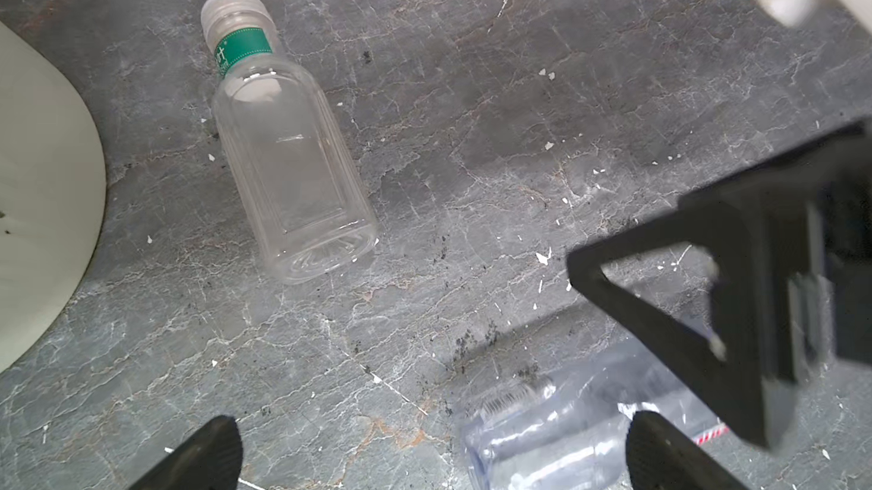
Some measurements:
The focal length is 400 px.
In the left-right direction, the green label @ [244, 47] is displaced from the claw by 0.105 m left.
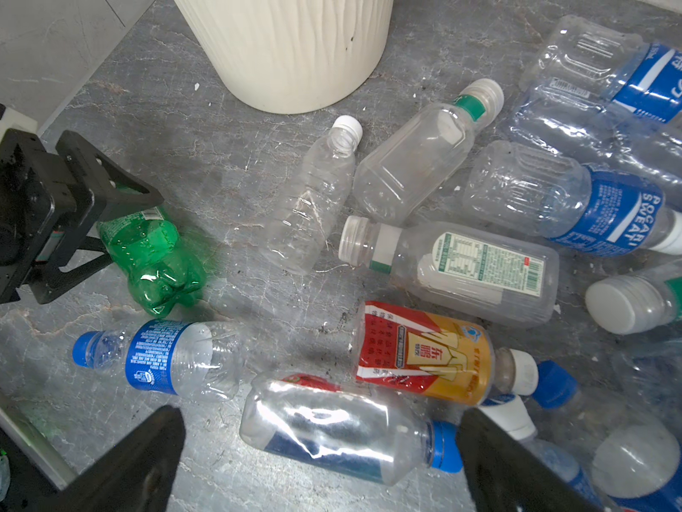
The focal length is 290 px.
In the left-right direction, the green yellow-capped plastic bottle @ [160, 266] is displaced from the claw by 0.137 m left.
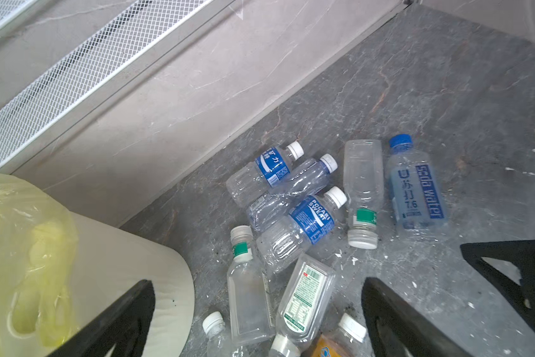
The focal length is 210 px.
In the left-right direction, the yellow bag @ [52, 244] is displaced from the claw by 0.178 m left.
